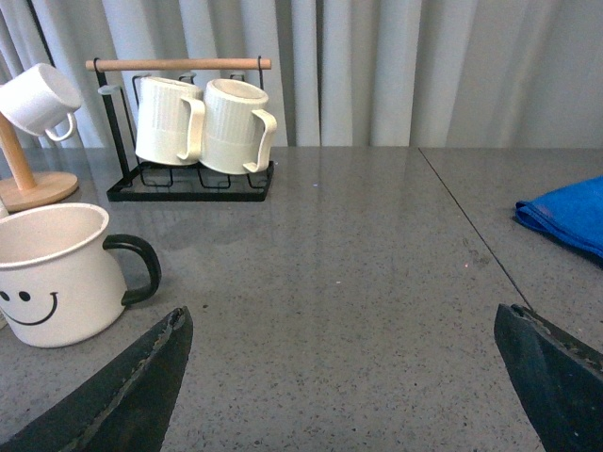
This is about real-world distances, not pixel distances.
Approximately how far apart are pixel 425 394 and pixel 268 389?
0.107 metres

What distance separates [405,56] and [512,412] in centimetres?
57.3

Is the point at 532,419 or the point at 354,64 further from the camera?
the point at 354,64

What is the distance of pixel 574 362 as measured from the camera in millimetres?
73

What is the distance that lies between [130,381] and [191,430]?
0.192 m

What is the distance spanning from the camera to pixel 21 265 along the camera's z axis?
24.4 centimetres

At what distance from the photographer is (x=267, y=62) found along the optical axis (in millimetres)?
471

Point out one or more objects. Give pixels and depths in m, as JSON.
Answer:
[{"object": "blue cloth", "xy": [565, 217], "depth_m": 0.419}, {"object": "cup", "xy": [57, 273], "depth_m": 0.257}]

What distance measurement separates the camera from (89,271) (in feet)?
0.902

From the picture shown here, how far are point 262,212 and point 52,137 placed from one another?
30.1cm

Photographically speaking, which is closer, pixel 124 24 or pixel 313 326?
pixel 313 326

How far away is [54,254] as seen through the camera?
0.829 ft

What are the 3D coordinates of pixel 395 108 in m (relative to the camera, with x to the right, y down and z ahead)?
(0.170, -0.223, 0.685)

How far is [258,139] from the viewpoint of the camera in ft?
1.475

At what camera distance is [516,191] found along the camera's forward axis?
0.530 meters

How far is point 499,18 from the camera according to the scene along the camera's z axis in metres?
0.624

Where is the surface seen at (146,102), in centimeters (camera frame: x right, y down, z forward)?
(-18.4, -15.2, 44.1)

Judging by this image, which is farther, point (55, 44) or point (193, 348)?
point (55, 44)
